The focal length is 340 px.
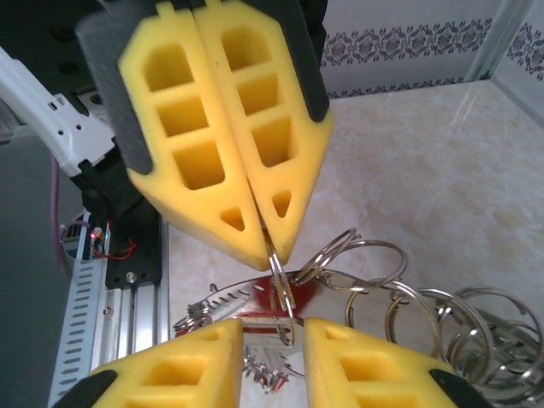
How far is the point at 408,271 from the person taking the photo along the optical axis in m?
0.45

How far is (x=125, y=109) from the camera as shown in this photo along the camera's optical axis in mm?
78

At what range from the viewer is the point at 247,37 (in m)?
0.09

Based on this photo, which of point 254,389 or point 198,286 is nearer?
point 254,389

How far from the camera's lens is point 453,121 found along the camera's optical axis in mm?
654

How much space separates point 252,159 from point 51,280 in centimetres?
48.2

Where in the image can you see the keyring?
(279, 276)

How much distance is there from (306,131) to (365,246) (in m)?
0.42

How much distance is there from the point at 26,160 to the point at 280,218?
0.67 meters

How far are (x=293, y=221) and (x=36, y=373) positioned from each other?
441mm

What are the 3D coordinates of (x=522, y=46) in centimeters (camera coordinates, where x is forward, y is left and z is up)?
(70.0, -52.4, 33.0)

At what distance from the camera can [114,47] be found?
0.08m

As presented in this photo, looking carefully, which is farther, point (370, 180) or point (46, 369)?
point (370, 180)

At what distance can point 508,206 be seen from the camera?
521 millimetres

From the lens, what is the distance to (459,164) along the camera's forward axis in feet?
1.90

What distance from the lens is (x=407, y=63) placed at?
0.75 m

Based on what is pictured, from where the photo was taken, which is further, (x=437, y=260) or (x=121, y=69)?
(x=437, y=260)

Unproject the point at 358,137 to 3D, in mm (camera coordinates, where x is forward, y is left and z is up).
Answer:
(625, -161, 124)
